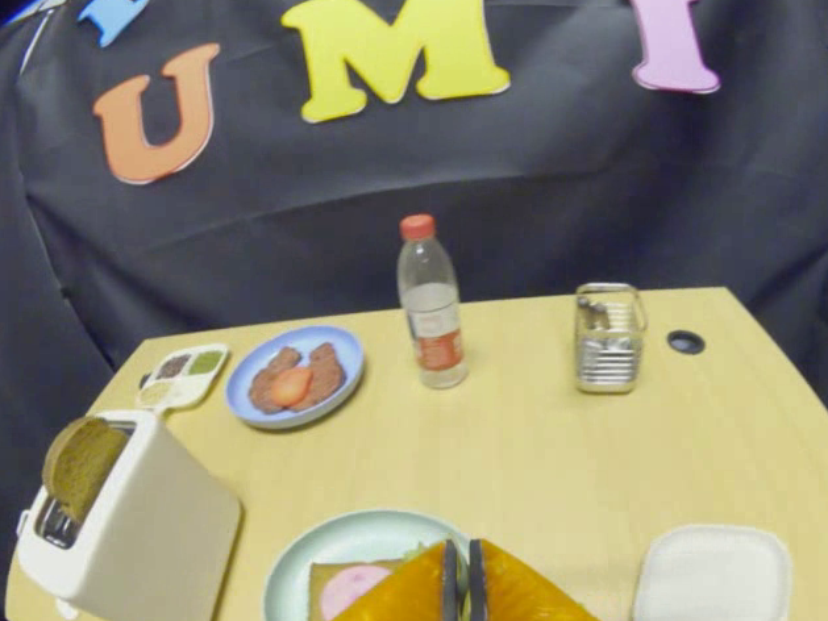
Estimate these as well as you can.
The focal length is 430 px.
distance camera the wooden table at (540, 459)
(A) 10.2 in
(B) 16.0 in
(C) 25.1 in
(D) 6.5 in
(B) 16.0 in
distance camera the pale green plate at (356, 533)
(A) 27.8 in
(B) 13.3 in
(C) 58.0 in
(B) 13.3 in
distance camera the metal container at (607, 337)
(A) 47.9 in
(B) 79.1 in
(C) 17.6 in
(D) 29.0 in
(C) 17.6 in
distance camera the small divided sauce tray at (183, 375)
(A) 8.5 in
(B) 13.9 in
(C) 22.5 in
(C) 22.5 in
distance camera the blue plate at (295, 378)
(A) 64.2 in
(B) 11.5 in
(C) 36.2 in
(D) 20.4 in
(D) 20.4 in
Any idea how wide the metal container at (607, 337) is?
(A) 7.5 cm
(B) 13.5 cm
(A) 7.5 cm
